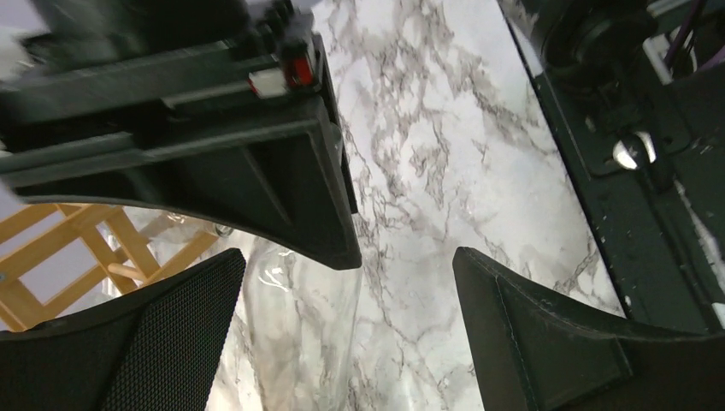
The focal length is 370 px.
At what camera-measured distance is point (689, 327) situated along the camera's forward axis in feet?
0.84

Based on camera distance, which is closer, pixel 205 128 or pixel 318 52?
pixel 205 128

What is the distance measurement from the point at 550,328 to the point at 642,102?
29.9cm

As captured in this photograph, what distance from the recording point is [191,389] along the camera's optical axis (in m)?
0.10

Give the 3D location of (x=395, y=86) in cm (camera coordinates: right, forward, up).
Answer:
(3.3, 41.6, 13.9)

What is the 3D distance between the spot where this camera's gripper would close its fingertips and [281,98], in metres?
0.07

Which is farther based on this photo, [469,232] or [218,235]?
[218,235]

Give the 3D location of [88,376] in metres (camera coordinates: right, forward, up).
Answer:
(-0.050, 0.065, -0.030)

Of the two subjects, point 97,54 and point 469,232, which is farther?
point 469,232

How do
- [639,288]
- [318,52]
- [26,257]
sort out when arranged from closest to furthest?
1. [318,52]
2. [639,288]
3. [26,257]

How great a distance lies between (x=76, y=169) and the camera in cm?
10.8

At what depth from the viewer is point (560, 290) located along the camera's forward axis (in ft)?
0.99

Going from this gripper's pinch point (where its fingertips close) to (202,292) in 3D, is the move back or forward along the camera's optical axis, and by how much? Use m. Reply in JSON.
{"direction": "back", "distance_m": 0.038}

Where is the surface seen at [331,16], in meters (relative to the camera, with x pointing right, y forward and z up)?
(-0.046, 0.485, 0.254)

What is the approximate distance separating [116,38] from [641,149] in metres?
0.34

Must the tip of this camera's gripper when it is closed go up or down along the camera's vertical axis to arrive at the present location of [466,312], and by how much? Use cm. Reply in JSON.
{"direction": "down", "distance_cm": 1.9}

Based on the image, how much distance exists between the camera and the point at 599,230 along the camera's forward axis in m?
0.30

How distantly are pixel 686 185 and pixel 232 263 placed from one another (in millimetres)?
317

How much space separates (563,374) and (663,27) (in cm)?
34.5

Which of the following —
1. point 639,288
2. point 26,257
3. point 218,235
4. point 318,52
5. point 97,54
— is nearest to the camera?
point 97,54

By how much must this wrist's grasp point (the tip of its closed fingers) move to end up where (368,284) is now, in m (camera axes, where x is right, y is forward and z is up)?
(0.009, 0.238, -0.059)

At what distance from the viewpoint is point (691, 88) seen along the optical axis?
0.28 meters

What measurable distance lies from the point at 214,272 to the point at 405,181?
287mm

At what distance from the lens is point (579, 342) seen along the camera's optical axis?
0.218ft

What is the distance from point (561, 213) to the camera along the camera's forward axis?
310 millimetres

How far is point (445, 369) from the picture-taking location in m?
0.33

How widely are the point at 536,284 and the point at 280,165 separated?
0.288ft
